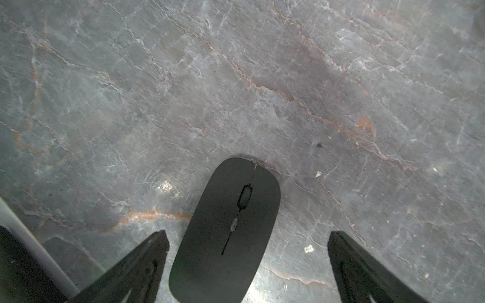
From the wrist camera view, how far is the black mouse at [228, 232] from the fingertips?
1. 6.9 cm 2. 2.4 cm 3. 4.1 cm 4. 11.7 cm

2.

